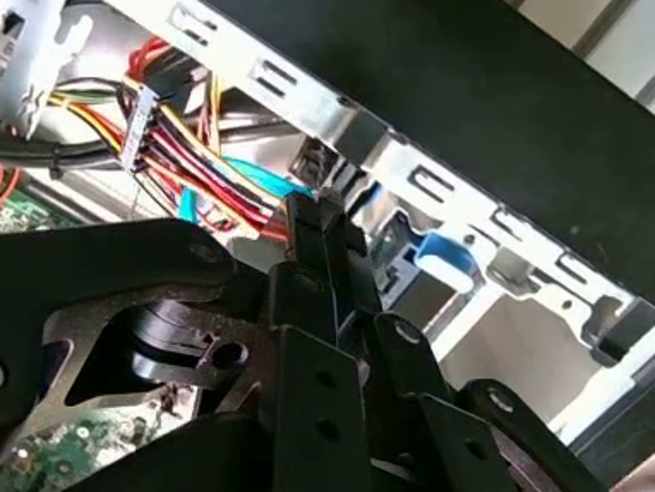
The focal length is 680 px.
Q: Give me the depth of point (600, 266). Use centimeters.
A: 17.6 centimeters
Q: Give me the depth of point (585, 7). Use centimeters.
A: 32.0 centimeters
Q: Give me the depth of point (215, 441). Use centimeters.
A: 8.2 centimeters
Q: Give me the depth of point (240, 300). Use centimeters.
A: 11.6 centimeters
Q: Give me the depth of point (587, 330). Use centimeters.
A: 19.8 centimeters
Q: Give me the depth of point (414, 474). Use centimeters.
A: 9.4 centimeters
